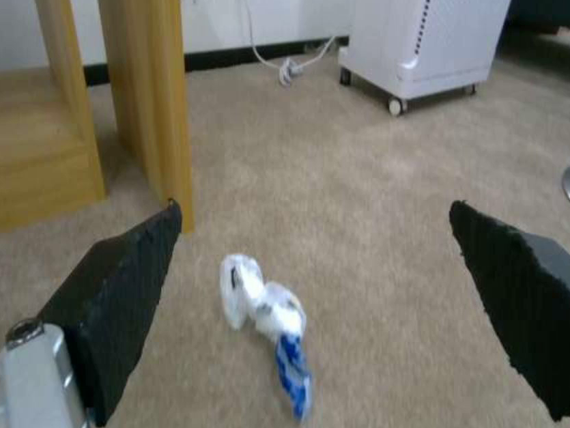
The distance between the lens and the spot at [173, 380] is 16.2 in.
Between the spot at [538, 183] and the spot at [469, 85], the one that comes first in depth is the spot at [538, 183].
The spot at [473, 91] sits 52.0 in from the camera.
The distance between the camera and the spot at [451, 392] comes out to 16.7 in.
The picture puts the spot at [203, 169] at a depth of 29.5 in.
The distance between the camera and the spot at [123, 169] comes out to 28.6 in.
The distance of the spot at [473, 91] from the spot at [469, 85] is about 1.2 in.
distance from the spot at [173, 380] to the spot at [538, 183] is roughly 36.9 in
